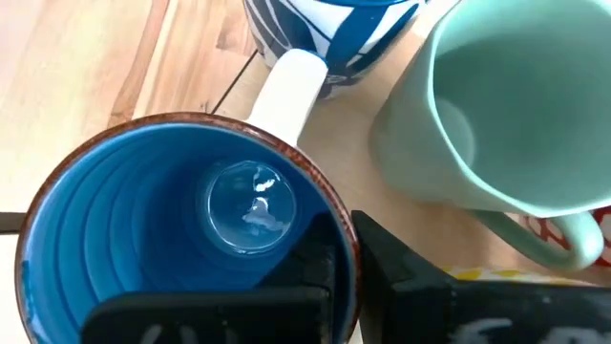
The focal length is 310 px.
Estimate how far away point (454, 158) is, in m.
0.100
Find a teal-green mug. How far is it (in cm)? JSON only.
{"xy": [491, 138], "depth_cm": 18.3}
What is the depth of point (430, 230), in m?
0.197
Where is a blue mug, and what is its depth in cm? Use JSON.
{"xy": [179, 204], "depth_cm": 13.3}
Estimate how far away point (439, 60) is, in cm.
15.7
